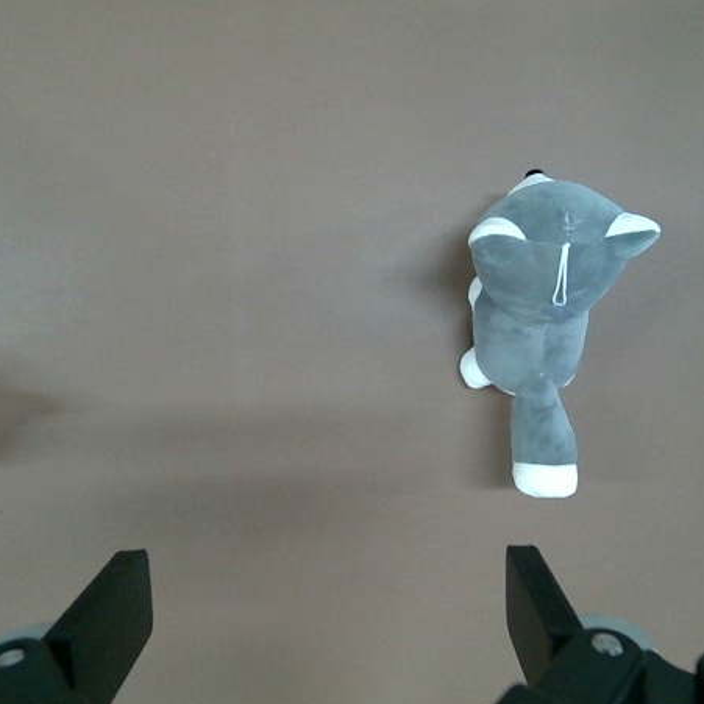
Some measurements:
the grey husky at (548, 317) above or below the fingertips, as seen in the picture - above
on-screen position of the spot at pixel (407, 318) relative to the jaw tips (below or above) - above
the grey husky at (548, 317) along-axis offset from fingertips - 12.6 inches
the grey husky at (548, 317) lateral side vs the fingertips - right
